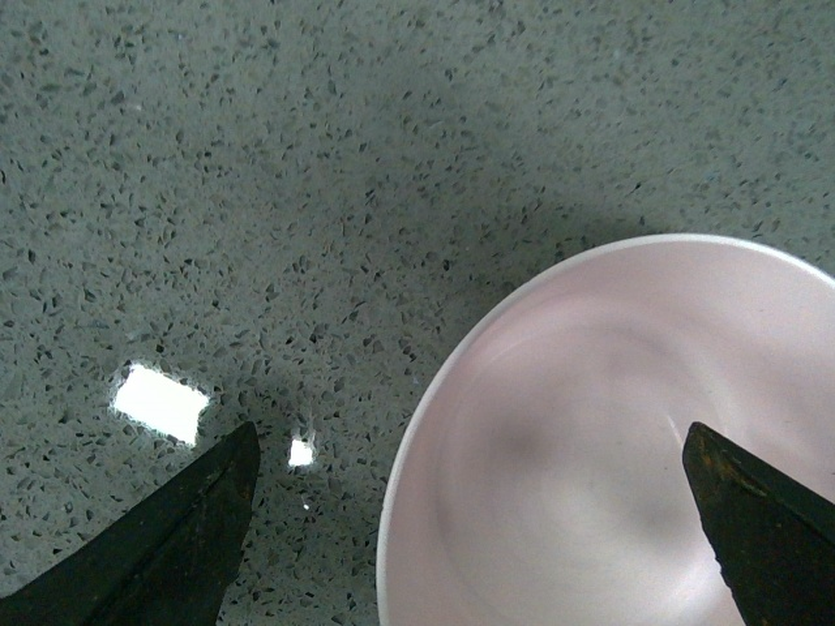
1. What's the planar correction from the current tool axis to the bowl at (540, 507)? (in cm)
Right by 2.3 cm, down by 3.8 cm
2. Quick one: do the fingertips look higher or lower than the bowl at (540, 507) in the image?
Higher
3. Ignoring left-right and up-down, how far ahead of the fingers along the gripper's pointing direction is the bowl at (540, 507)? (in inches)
0.6 in
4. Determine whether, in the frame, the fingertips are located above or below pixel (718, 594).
Above
